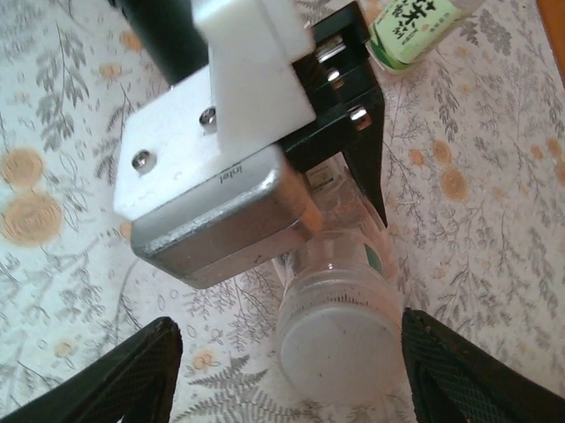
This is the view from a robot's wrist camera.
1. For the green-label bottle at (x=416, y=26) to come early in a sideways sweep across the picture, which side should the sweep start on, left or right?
Right.
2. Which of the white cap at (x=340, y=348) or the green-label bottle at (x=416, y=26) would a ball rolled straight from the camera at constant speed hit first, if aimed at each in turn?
The white cap.
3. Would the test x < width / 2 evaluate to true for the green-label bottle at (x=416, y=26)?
No.
